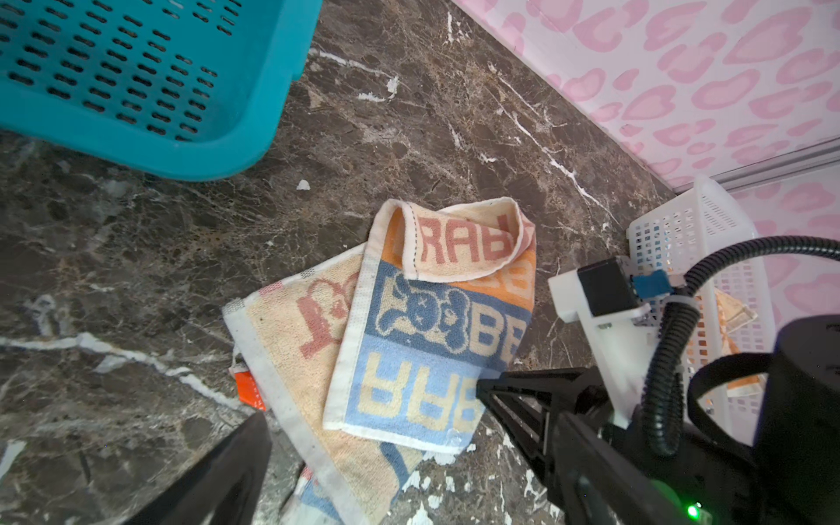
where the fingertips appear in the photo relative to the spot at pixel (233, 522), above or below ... above
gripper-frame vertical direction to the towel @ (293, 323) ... down
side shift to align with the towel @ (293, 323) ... left by 83 mm
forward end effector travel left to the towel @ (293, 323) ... 116 mm
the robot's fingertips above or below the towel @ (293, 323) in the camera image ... below
